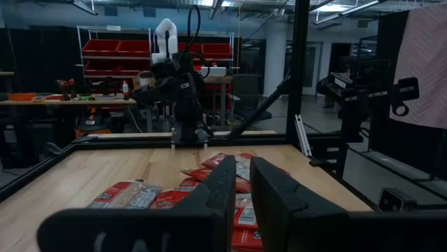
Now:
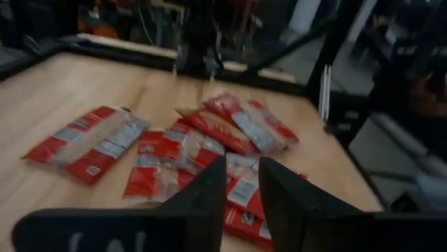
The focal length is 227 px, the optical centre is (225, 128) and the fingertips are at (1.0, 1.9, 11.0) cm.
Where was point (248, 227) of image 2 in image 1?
[259, 241]
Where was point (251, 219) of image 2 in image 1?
[260, 234]
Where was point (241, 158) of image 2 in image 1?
[243, 194]
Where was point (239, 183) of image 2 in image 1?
[245, 210]
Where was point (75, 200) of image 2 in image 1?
out of view
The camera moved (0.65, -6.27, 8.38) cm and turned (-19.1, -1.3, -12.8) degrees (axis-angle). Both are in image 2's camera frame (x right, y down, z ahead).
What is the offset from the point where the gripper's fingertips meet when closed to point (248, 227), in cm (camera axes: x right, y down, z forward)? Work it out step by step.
Same point in image 1: (259, 241)
Lens distortion: small
With the camera's turn undone = (259, 241) rotated by (19.1, 1.3, 12.8) degrees = (245, 163)
Parallax in y = 163 - 227 = -64 px
Pixels from centre = 163 - 128 = 35 px
Depth = (focal length · move down - pixels from centre · move ahead) / parallax = (227 · (-6.27) - 35 · 8.38) / (-64) = (-1423.29 - 293.3) / (-64) = -1716.59 / (-64) = 26.8 cm
Right of the camera ≈ 2.8 cm
Down from the camera ≈ 11.8 cm
Offset = (right, down, depth) - fingertips = (2.8, 11.8, 26.8) - (1.0, 1.9, 11.0) = (1.8, 9.9, 15.8) cm
Between the fingers? no
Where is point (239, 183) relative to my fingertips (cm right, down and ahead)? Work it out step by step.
Same point in image 1: (245, 210)
Lens distortion: small
With the camera's turn undone = (245, 210) rotated by (19.1, 1.3, 12.8) degrees = (239, 134)
Parallax in y = 134 - 183 = -49 px
Pixels from centre = 134 - 128 = 6 px
Depth = (focal length · move down - pixels from centre · move ahead) / parallax = (227 · (-6.27) - 6 · 8.38) / (-49) = (-1423.29 - 50.28) / (-49) = -1473.57 / (-49) = 30.1 cm
Right of the camera ≈ 2.0 cm
Down from the camera ≈ 7.3 cm
Offset = (right, down, depth) - fingertips = (2.0, 7.3, 30.1) - (1.0, 1.9, 11.0) = (1.0, 5.4, 19.1) cm
Between the fingers? no
